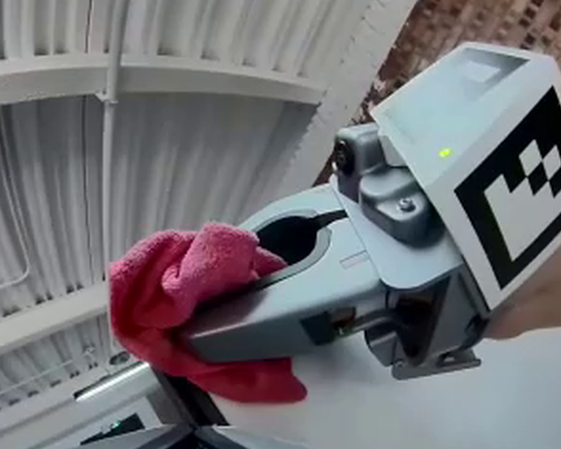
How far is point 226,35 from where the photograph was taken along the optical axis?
1.22 meters

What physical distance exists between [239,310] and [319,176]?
1.78m

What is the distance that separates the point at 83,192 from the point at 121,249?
0.55 metres

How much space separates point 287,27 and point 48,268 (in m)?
1.81

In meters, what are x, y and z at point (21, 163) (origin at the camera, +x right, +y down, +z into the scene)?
(-0.991, -0.293, 0.872)

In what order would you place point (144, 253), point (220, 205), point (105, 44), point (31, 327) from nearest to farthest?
point (144, 253) < point (105, 44) < point (31, 327) < point (220, 205)

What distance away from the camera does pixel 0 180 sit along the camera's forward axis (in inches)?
32.75

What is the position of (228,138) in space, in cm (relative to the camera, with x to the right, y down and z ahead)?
(-29.3, -50.8, 167.5)

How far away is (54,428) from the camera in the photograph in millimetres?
1774

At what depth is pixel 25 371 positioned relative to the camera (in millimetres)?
1537

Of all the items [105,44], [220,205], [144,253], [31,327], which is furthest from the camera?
[220,205]

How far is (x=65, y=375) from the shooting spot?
6.573 ft

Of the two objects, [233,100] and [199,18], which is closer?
[199,18]

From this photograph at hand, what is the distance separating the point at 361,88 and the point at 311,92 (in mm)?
280

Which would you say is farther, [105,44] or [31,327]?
[31,327]

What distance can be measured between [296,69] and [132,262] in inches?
72.01

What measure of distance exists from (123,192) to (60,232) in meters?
0.39

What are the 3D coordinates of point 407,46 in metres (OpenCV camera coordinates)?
(0.640, -0.881, 1.345)

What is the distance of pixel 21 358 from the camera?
1.44 m

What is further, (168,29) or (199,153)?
(199,153)

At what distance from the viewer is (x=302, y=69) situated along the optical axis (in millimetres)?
1704

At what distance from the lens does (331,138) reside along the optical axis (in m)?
1.73

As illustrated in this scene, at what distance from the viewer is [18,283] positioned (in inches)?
44.53
